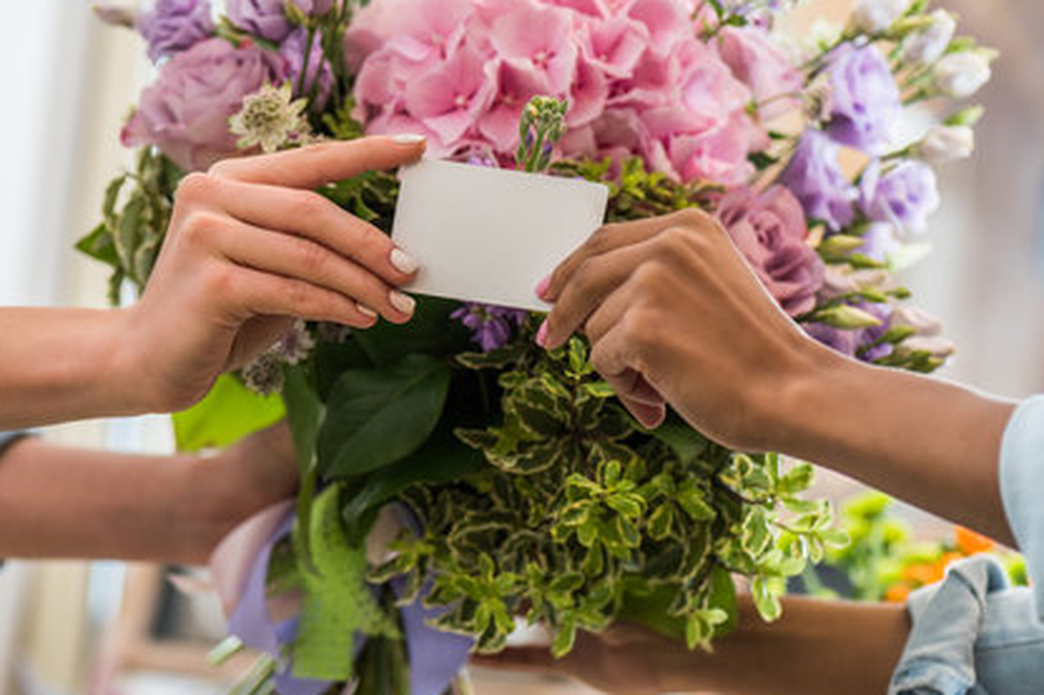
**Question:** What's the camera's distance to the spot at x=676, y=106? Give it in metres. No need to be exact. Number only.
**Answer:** 1.02

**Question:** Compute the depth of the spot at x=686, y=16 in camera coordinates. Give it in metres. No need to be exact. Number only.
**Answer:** 1.04

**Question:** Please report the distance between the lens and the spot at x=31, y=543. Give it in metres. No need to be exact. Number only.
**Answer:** 1.25

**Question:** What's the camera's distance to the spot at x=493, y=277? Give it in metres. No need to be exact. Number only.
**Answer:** 0.94

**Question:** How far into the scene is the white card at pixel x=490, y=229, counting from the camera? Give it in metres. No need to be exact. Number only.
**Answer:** 0.93

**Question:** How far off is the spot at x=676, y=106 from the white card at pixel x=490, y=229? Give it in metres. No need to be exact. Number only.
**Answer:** 0.14

